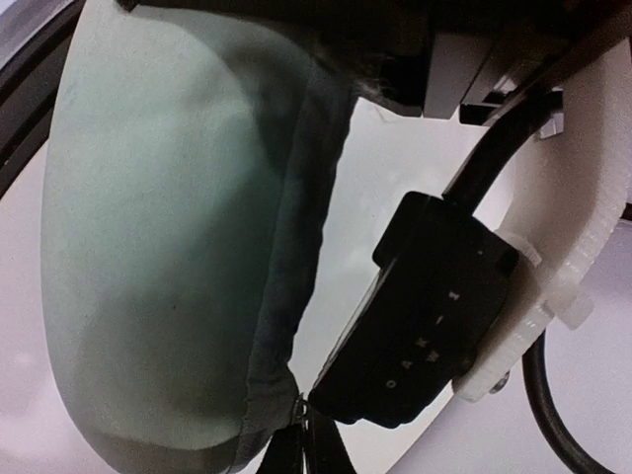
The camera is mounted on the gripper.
What's the camera depth reading for pixel x=552, y=452, in cm? Leave out the unit.
Answer: 39.8
How far off is pixel x=505, y=34 from whoever took this picture, in cm? Leave out the unit.
Answer: 3.3
distance from camera to pixel x=337, y=210, in cm? Leave out the unit.
Answer: 29.6
